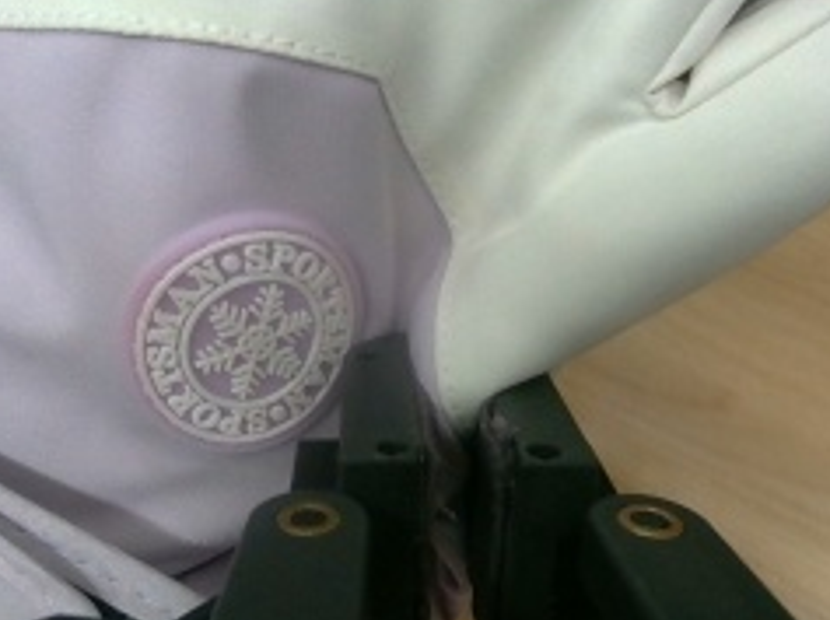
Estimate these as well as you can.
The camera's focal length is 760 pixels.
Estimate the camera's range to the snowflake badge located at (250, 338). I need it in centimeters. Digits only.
8.7
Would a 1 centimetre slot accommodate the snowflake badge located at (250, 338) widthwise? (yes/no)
No
